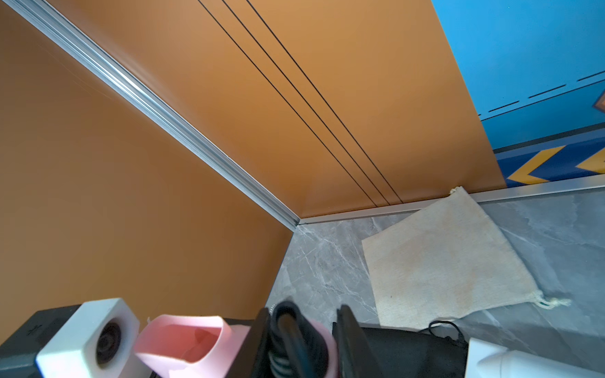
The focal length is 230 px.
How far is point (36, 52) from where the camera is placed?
49.7 cm

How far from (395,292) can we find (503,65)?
374 mm

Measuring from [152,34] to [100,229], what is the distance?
0.41 m

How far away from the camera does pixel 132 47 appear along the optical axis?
0.51 metres

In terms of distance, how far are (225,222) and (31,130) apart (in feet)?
1.46

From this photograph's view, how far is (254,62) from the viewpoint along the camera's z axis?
0.43 metres

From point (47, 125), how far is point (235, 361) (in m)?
0.69

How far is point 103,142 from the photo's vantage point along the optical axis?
54.6 centimetres

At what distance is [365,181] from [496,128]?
270mm

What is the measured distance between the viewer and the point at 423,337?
0.36 m

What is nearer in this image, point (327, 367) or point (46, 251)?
point (327, 367)

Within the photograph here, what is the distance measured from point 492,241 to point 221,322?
432 millimetres

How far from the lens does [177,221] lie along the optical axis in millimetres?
623

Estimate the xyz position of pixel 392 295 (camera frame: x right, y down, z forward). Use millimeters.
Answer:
(171, 191, 442)

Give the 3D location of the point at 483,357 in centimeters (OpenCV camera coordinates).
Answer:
(22.4, 19.5, 28.4)

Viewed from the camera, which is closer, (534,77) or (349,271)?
(534,77)

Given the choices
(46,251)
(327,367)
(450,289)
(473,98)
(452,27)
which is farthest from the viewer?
(46,251)

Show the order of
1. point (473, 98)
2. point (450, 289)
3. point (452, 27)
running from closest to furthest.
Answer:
1. point (452, 27)
2. point (473, 98)
3. point (450, 289)

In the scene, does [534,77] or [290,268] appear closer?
[534,77]

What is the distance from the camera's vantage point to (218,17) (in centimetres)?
38.7

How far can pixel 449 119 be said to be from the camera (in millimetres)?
377

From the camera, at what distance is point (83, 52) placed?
0.53 meters

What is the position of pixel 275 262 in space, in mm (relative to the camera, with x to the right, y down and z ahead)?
(-93, 237, 798)
